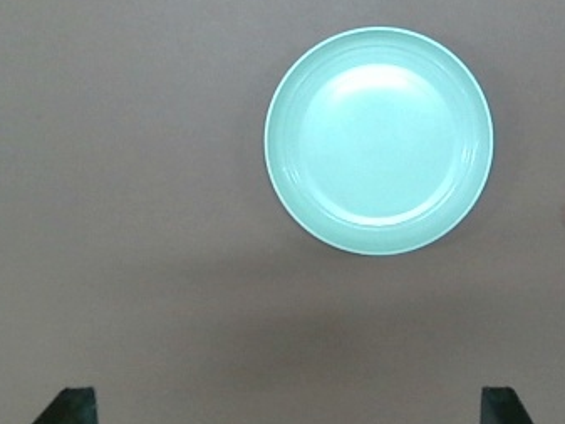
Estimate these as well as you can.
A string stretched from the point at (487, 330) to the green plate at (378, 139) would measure 0.205 m.
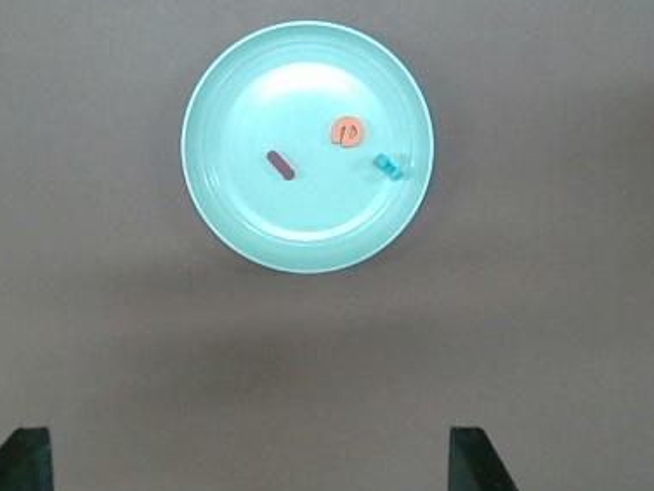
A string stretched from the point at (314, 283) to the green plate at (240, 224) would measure 0.082 m.
